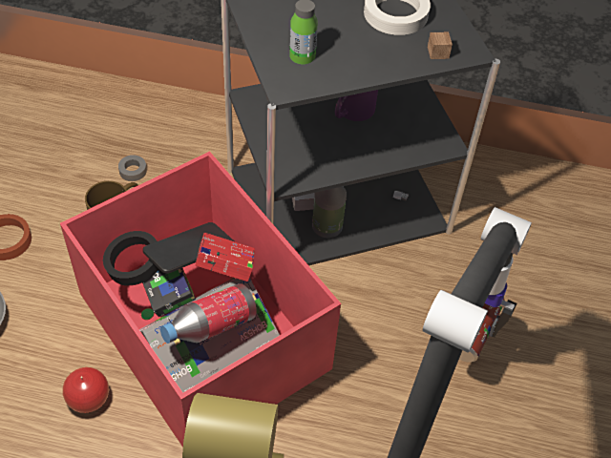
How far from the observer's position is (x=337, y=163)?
160.9 cm

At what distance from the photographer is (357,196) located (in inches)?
73.15

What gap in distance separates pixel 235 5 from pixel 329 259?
531mm

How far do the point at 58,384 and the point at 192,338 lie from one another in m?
0.306

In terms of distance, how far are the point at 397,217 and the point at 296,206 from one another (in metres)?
0.209

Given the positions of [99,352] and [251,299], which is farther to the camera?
[99,352]

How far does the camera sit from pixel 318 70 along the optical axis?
1427 millimetres

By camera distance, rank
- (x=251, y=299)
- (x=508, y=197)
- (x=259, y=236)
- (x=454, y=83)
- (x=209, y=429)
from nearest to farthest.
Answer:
(x=209, y=429) → (x=251, y=299) → (x=259, y=236) → (x=508, y=197) → (x=454, y=83)

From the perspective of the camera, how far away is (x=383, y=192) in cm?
186.7

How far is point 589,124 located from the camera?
1862 millimetres

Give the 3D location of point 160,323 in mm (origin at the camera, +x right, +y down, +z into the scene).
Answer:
(-242, 159, 1493)

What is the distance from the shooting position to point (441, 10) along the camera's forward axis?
1.531 m

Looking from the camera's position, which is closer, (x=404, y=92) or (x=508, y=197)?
(x=404, y=92)

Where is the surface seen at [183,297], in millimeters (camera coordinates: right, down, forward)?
(-210, 118, 1535)

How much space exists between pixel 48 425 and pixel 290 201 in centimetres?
64.8

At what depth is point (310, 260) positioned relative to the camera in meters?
1.753

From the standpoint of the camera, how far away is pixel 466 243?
1806mm
